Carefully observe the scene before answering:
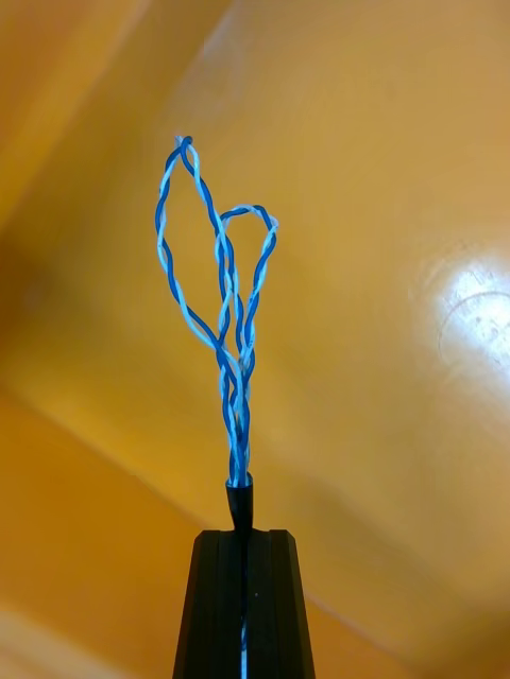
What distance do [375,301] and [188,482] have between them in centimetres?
10.4

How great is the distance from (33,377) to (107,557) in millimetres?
71

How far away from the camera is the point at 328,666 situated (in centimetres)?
17.3

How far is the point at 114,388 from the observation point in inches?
6.31

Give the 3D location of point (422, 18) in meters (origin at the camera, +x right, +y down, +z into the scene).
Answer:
(0.050, -0.091, 0.118)

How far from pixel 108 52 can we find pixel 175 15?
22mm

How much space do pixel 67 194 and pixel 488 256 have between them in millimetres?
141

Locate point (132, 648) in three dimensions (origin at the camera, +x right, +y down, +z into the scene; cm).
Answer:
(-3.4, 9.4, 12.5)

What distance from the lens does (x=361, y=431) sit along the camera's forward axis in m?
0.16

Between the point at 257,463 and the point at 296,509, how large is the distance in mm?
29

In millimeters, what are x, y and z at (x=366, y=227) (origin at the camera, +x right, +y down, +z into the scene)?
(39, -37, 138)

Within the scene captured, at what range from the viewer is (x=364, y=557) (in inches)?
7.27

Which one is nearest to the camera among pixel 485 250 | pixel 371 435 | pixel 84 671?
pixel 84 671

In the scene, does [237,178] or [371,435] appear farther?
[371,435]

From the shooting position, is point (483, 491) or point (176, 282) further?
point (483, 491)

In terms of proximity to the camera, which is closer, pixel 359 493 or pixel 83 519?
pixel 83 519

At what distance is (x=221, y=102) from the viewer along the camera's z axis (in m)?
0.13

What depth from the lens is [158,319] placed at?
150 mm

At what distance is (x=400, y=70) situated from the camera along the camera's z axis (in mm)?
122

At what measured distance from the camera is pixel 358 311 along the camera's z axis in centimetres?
14.7

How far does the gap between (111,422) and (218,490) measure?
0.05 meters

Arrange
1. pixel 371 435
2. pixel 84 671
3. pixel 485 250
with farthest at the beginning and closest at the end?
pixel 371 435 > pixel 485 250 > pixel 84 671

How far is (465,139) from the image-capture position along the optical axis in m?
0.13
